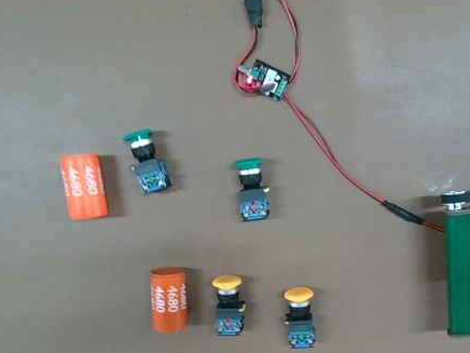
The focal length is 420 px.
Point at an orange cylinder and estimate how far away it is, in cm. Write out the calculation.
Pixel: (83, 181)
Endpoints: (78, 154), (89, 218)
Apparent size = sqrt((89 - 78)**2 + (218 - 154)**2) = 65 px
Physical size ~ 8.1 cm
Distance from the camera = focal length * physical size / apparent size = 420 * 8.1 / 65 = 52.3 cm
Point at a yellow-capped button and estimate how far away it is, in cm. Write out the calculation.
Pixel: (299, 295)
Endpoints: (284, 295), (313, 295)
Apparent size = 313 - 284 = 29 px
Physical size ~ 3.9 cm
Distance from the camera = focal length * physical size / apparent size = 420 * 3.9 / 29 = 56.5 cm
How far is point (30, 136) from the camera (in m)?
0.559
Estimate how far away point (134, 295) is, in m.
0.594
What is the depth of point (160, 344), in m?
0.606
